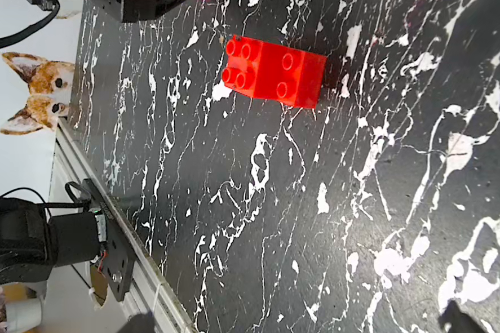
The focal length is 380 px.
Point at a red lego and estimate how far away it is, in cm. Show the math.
Position in the image: (277, 72)
Edge pixels: (227, 62), (321, 83)
Size in pixels = √((321 - 227)² + (83 - 62)²) = 96 px
Actual size ≈ 6.0 cm
Depth = focal length · actual size / size in pixels = 380 · 6.0 / 96 = 23.8 cm
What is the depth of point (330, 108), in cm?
25.7
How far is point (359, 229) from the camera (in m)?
0.236
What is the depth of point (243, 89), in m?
0.231
